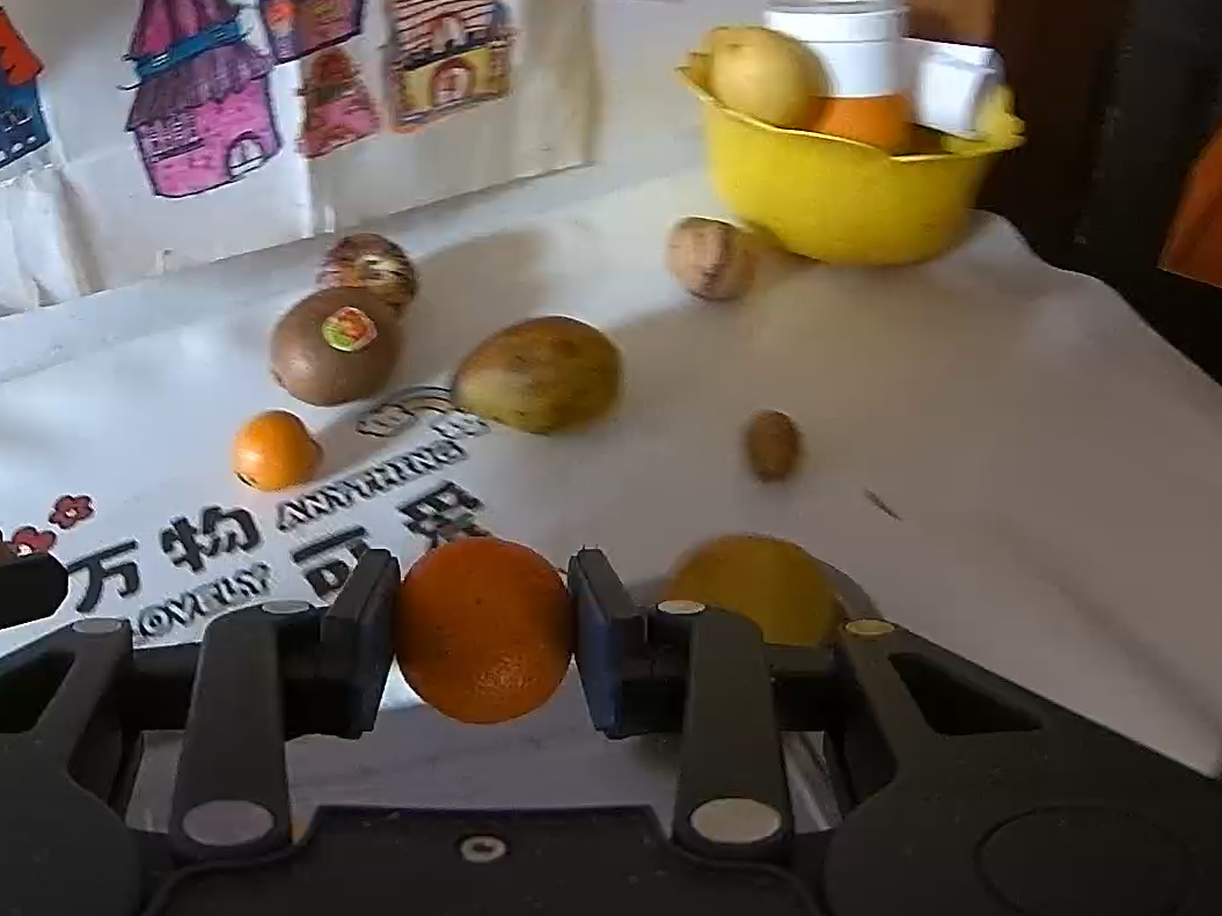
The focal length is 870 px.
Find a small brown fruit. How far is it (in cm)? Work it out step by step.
Position in the image: (773, 445)
Edges: (770, 410), (775, 482)
Size in the image = √((775 − 770)² + (482 − 410)²) = 72 px
Physical size ≈ 3.1 cm
Distance from the camera = focal length × physical size / size in the image = 870 × 3.1 / 72 = 37.5 cm
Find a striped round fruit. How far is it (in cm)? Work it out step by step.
Position in the image: (367, 265)
Edges: (325, 253), (419, 283)
Size in the image = √((419 − 325)² + (283 − 253)²) = 99 px
Physical size ≈ 5.1 cm
Distance from the camera = focal length × physical size / size in the image = 870 × 5.1 / 99 = 44.8 cm
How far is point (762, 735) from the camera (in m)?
0.07
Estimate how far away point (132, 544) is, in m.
0.34
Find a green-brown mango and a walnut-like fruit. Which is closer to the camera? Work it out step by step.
Green-brown mango: at (539, 375), depth ≈ 36.3 cm
Walnut-like fruit: at (709, 257), depth ≈ 44.8 cm
Comparison: 36.3 < 44.8
Answer: green-brown mango
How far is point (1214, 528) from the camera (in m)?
0.30
